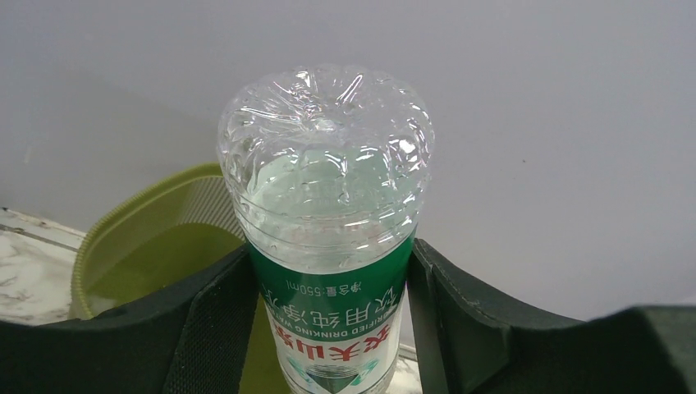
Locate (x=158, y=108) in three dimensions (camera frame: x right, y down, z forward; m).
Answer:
(-0.225, -0.109, 0.413)

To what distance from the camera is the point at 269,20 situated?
0.347 meters

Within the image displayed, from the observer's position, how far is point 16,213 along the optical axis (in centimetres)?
51.6

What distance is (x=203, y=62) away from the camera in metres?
0.376

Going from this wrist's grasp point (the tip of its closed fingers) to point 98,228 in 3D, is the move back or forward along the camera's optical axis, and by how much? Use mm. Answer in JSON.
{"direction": "forward", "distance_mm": 114}

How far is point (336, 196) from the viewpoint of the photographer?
0.095 metres

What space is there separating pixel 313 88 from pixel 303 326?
0.079 meters

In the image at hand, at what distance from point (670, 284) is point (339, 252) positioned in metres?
0.915

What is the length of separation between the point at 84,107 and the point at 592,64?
22.67 inches

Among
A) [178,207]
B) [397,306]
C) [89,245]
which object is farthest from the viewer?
[178,207]

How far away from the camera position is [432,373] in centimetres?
10.3

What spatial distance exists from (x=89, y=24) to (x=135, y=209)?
0.659ft

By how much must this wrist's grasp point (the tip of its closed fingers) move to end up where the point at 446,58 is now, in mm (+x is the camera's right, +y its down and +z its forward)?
(108, -170, 227)

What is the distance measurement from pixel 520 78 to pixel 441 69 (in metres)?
0.091

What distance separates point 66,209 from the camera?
0.522 metres

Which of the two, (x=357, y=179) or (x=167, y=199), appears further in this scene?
(x=167, y=199)

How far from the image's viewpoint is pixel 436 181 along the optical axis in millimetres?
505

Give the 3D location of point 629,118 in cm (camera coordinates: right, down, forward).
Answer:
(34.4, -10.3, 43.5)

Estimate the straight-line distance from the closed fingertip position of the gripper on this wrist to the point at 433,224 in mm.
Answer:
442

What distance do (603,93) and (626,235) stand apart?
324 mm

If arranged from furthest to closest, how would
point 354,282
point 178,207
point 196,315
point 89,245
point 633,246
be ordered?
1. point 633,246
2. point 178,207
3. point 89,245
4. point 354,282
5. point 196,315

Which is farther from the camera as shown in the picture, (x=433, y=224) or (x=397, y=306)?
(x=433, y=224)

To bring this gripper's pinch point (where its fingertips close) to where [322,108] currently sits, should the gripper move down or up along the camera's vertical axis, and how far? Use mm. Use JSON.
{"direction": "up", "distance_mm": 47}

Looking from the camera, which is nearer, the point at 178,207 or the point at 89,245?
the point at 89,245

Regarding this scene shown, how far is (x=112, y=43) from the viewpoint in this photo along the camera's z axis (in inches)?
14.16

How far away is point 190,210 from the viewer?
400 millimetres

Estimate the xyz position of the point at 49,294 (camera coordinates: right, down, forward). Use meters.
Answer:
(-0.403, 0.124, 0.471)
